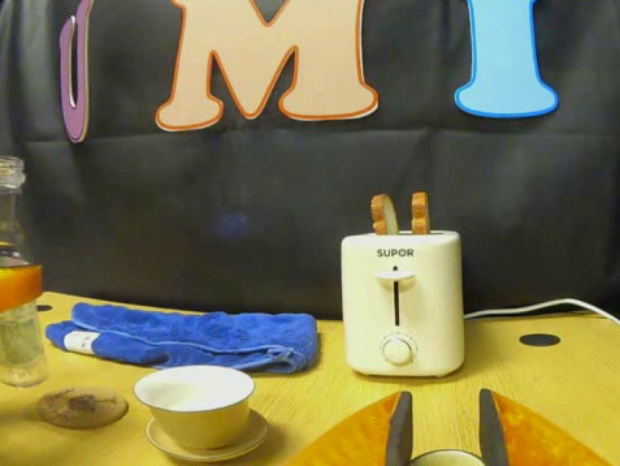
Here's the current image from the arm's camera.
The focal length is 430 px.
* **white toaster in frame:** yes
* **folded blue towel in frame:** yes
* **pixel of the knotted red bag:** knotted red bag not visible
